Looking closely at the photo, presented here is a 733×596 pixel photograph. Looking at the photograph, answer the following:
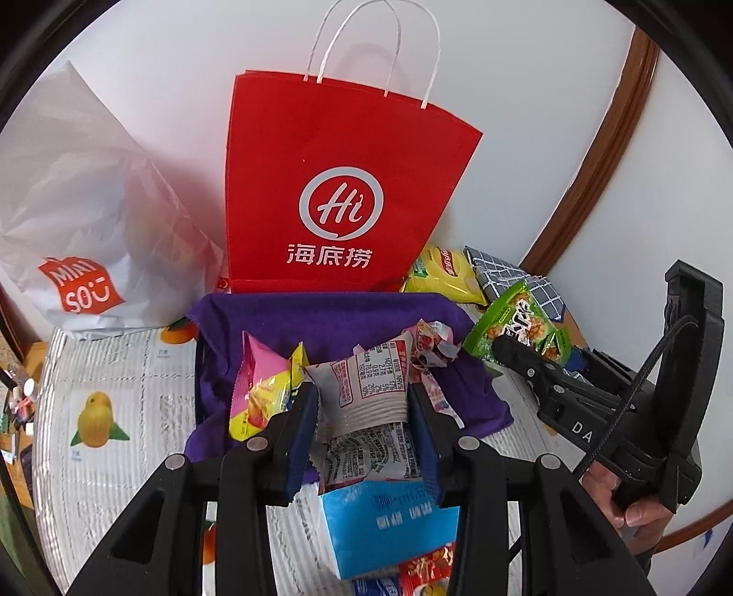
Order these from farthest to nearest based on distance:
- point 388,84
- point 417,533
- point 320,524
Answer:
point 388,84 → point 320,524 → point 417,533

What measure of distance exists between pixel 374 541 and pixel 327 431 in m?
0.127

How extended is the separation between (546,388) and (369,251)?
0.239 m

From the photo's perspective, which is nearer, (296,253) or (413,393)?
(413,393)

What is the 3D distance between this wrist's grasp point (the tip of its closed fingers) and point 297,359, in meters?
0.123

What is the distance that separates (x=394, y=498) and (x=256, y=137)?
30.8 centimetres

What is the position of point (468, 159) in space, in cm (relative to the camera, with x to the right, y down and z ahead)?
(10.8, -15.9, 23.6)

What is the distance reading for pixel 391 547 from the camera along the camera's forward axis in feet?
0.536

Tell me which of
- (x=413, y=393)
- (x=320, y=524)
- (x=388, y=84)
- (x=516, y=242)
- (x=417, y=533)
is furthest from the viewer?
(x=516, y=242)

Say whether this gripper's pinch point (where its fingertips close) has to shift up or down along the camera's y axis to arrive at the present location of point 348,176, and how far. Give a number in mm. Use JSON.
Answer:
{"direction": "up", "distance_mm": 165}

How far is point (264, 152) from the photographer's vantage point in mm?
195

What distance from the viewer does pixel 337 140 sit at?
0.668ft

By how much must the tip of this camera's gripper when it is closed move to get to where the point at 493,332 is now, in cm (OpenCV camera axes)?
(9.4, -2.5, 5.4)

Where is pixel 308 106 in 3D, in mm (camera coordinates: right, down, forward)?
(-41, -166, 171)

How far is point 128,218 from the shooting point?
16.1cm

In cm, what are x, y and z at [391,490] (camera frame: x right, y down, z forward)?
(2.4, 13.7, 19.3)

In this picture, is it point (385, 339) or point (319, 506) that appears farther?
point (385, 339)

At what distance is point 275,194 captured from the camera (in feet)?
0.762

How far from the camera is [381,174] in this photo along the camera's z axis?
240mm

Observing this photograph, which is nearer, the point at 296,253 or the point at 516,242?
the point at 296,253

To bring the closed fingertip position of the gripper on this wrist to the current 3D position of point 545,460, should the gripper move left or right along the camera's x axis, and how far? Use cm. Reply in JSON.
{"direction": "right", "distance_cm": 5.3}

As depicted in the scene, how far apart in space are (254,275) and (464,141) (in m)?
0.266

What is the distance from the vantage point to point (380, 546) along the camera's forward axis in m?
0.162

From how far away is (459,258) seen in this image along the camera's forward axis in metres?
0.477

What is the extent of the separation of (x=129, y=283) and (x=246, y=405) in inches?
6.38

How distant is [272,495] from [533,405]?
1.416 feet

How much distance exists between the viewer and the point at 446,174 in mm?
249
